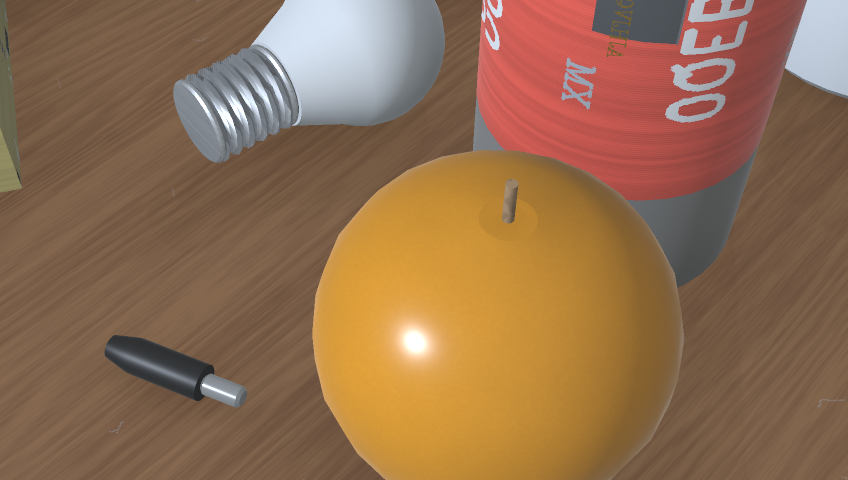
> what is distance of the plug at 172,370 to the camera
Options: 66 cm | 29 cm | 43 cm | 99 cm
29 cm
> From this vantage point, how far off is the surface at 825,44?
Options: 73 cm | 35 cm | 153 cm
35 cm
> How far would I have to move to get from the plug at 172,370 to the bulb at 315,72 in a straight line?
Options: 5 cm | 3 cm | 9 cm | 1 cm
9 cm
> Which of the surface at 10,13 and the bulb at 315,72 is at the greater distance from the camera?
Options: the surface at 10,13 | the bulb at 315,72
the surface at 10,13
